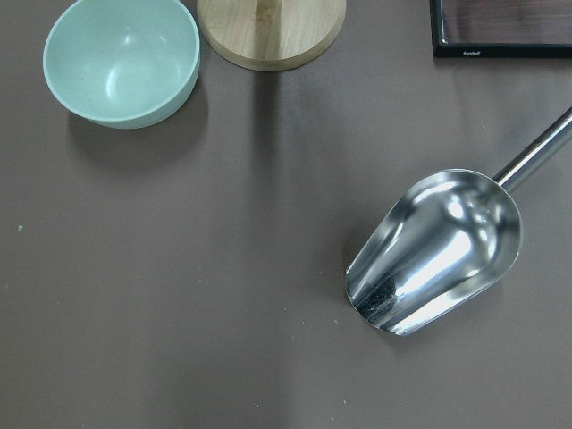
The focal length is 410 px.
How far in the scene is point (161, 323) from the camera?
1.160 feet

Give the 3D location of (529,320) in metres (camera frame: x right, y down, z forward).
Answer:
(0.203, 0.090, 0.346)

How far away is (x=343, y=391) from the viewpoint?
33.7 centimetres

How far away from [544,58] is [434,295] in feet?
0.867

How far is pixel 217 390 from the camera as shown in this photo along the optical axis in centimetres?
34.0

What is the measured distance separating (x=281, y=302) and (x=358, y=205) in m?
0.111

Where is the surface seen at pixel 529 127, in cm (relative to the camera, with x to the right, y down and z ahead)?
(22.7, -8.0, 38.6)

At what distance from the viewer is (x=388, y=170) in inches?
14.95

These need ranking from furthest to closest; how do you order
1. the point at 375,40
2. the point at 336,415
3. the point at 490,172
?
1. the point at 375,40
2. the point at 490,172
3. the point at 336,415

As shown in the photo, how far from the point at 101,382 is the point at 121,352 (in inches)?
1.13

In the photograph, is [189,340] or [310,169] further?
[310,169]

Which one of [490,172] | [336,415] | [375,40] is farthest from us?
[375,40]

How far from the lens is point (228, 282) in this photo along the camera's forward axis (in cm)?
36.0

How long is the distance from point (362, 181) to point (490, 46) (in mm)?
179

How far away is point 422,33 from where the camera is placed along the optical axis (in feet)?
1.352

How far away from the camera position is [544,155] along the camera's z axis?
1.074 ft

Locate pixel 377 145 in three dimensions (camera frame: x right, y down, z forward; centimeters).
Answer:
(8.4, -6.3, 38.6)

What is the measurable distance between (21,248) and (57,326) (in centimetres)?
8.0

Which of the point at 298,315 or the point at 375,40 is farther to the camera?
the point at 375,40

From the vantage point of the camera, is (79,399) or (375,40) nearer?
(79,399)

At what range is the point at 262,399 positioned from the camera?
0.337m

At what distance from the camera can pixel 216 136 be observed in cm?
39.2

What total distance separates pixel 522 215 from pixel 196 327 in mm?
302
